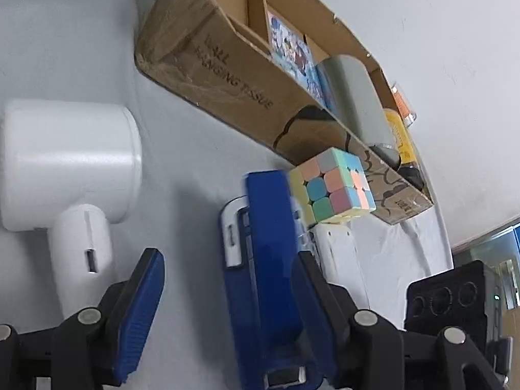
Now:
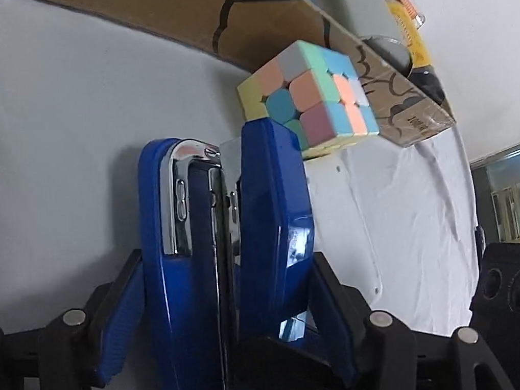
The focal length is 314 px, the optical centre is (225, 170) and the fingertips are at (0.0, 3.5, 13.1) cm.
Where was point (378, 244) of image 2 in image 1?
[372, 292]
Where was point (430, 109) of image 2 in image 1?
[413, 194]
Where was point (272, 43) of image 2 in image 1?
[312, 146]
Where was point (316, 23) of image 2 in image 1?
[342, 136]
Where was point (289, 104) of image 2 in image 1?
[323, 187]
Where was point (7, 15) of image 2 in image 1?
[150, 99]
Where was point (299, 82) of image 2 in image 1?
[330, 173]
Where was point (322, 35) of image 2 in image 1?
[344, 143]
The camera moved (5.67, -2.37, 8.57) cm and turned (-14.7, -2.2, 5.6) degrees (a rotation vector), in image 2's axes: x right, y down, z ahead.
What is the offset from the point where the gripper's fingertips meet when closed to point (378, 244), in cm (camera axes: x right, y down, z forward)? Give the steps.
Match in image 1: (372, 292)
Lens distortion: too large to triangulate
Estimated depth ≈ 24.1 cm
Right of the camera ≈ 13.1 cm
Down from the camera ≈ 6.3 cm
Offset = (right, down, depth) − fingertips = (13.1, 6.3, 24.1) − (0.0, 3.5, 13.1) = (13.1, 2.8, 11.0) cm
Is that point where the fingertips would close? no
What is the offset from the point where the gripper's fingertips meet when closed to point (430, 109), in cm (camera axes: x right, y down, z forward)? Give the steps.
Match in image 1: (413, 194)
Lens distortion: too large to triangulate
Estimated depth ≈ 25.6 cm
Right of the camera ≈ 20.1 cm
Down from the camera ≈ -6.0 cm
Offset = (right, down, depth) − fingertips = (20.1, -6.0, 25.6) − (0.0, 3.5, 13.1) = (20.1, -9.5, 12.5) cm
Is that point where the fingertips would close? no
